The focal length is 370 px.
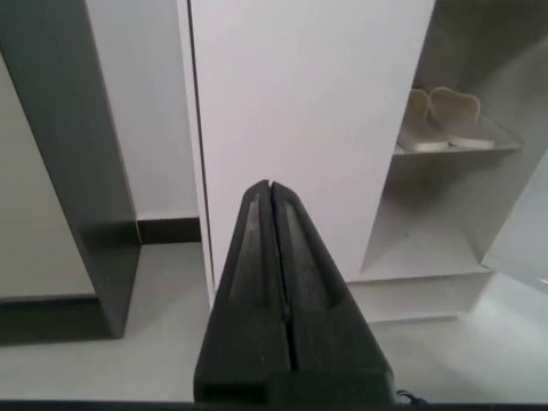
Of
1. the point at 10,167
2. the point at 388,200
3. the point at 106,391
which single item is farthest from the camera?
the point at 388,200

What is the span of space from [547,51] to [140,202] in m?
0.796

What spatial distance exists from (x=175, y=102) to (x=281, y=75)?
0.345 meters

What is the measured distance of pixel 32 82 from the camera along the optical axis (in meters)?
0.422

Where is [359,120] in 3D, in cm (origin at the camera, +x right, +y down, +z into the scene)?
(10.9, -11.1, 50.0)

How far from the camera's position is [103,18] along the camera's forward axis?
62.4 centimetres

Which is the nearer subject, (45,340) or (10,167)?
(10,167)

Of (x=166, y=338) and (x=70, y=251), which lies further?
(x=166, y=338)

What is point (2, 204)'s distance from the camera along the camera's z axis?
0.484 meters

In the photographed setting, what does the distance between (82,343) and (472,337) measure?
2.550ft

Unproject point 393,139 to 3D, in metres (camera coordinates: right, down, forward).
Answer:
(0.159, -0.089, 0.522)

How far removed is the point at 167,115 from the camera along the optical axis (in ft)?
2.434

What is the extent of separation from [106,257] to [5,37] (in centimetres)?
39.3

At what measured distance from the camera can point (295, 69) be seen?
1.474 ft

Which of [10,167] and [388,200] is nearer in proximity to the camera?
[10,167]

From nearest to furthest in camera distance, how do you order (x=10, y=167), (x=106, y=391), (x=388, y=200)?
(x=10, y=167) → (x=106, y=391) → (x=388, y=200)

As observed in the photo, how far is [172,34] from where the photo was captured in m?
0.653

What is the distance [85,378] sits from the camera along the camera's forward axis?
2.104 ft

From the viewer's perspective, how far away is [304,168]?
538 millimetres

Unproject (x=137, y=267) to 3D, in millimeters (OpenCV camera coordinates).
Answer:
(-324, 147, 847)

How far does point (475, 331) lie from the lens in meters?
0.789

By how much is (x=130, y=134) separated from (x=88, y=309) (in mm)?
370

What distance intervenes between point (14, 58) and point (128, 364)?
0.543m
